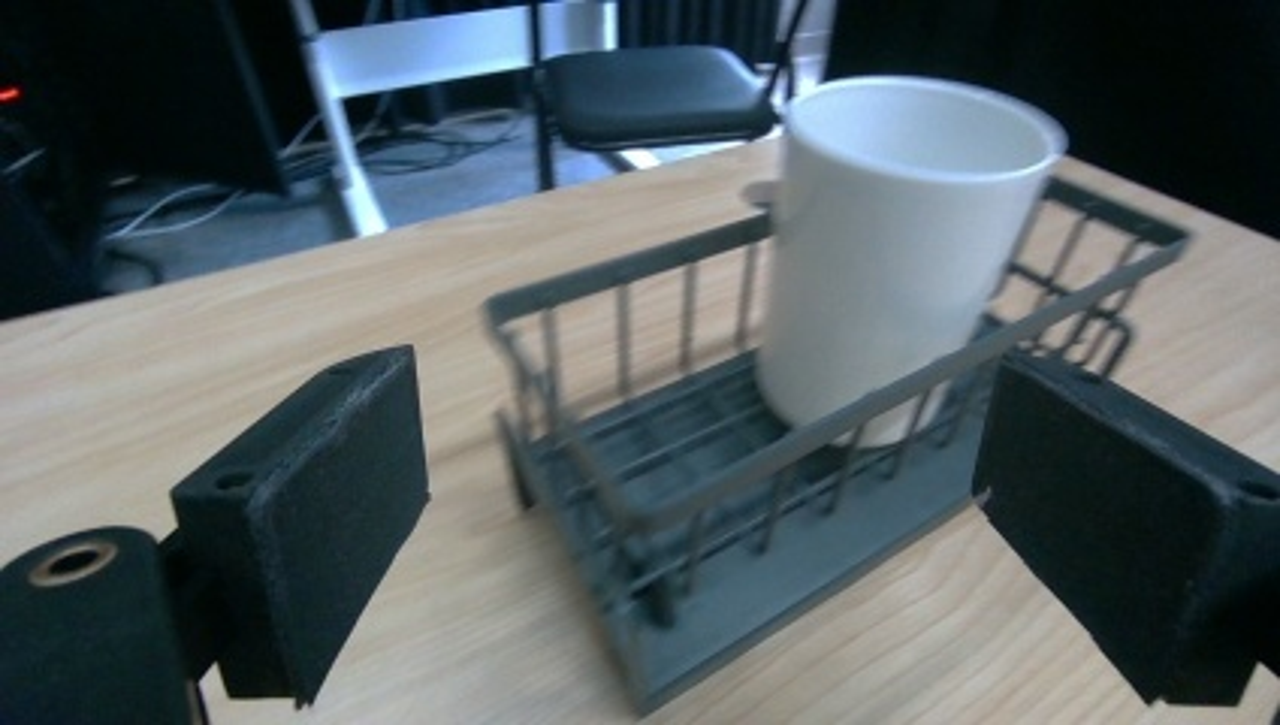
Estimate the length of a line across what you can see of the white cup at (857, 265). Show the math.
Real size ~ 11.9 cm
Edges: (780, 416), (951, 83)
Size in the image = sqrt((951 - 780)**2 + (416 - 83)**2) = 374 px
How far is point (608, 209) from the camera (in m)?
0.448
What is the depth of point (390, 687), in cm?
21.0
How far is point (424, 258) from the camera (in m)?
0.401
